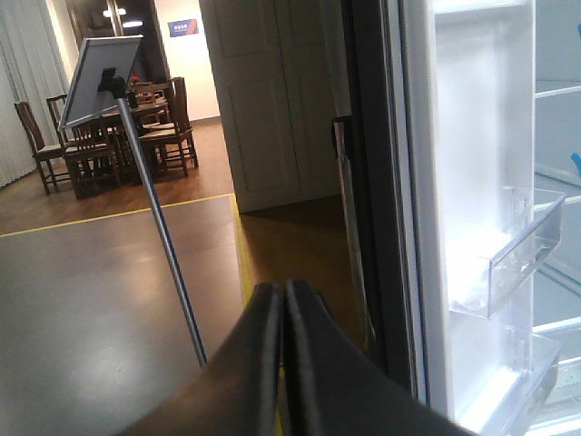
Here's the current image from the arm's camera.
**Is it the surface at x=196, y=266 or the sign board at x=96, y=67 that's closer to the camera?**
The sign board at x=96, y=67.

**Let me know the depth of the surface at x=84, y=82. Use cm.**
99.2 centimeters.

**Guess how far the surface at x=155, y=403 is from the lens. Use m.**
1.552 meters.

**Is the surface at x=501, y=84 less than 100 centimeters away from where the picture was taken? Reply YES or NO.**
YES.

